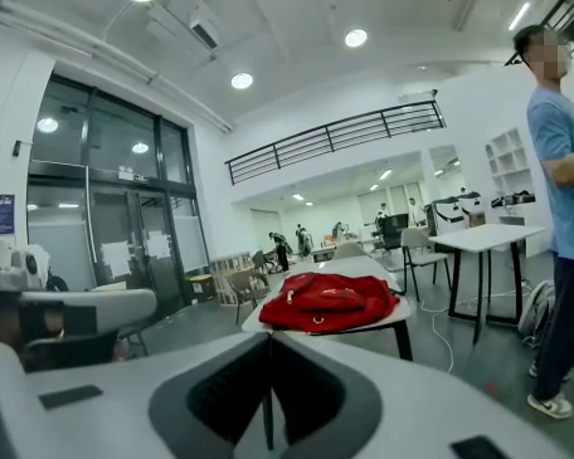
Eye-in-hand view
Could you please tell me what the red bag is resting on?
A white table
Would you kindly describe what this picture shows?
A wide-angle view from a gripper shows a bright indoor workspace with white tables, chairs, a red bag, glass doors, an upper level with a black railing, and a person in a blue top standing on the right.
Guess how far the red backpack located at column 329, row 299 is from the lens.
0.62 metres.
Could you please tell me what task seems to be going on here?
The robot's gripper seems to be facing a red bag on a table, perhaps getting ready to handle it.
